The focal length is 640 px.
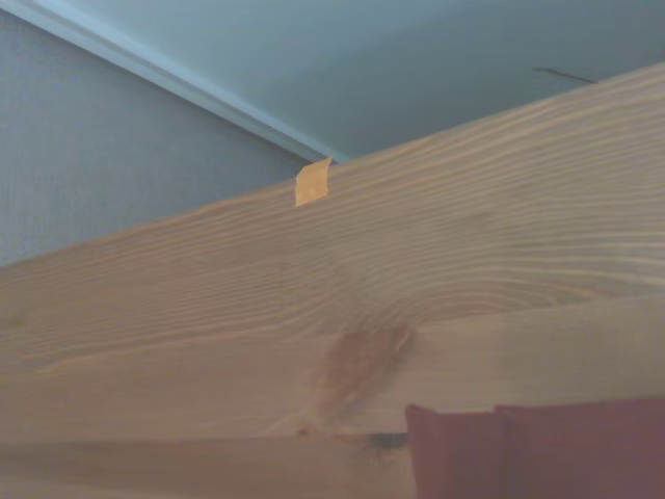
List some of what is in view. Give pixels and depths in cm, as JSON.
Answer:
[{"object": "shorts", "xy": [539, 453], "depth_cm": 24.4}]

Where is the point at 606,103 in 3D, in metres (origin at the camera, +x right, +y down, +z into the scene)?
(0.108, -0.059, 0.254)

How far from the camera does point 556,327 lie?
9.82 inches

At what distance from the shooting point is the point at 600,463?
0.23 meters

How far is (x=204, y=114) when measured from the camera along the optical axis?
0.92 m

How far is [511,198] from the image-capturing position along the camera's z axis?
0.27m

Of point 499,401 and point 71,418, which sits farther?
point 71,418

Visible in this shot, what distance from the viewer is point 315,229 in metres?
0.33

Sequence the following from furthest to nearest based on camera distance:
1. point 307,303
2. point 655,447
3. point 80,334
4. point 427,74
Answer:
1. point 427,74
2. point 80,334
3. point 307,303
4. point 655,447

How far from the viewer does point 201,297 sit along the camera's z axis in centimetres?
36.6

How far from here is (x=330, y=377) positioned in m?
0.30

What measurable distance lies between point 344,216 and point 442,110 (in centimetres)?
57.8

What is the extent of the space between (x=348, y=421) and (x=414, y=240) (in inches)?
3.48

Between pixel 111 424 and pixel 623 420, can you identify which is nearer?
pixel 623 420

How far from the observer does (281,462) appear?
0.31 metres

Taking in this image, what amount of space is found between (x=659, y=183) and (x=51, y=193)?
0.65m

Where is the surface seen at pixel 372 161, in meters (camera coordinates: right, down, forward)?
(0.021, -0.045, 0.313)
